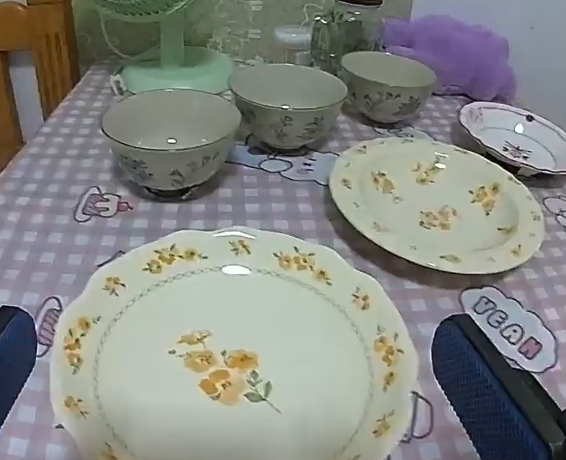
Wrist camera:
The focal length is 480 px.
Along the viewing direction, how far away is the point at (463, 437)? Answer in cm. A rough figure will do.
27 centimeters

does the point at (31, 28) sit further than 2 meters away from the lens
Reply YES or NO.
NO

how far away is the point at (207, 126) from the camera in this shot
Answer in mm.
445 millimeters

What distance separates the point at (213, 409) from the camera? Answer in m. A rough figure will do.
0.27 meters

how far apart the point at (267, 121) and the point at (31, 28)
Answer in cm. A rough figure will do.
49 centimeters

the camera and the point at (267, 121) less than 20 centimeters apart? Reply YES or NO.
NO

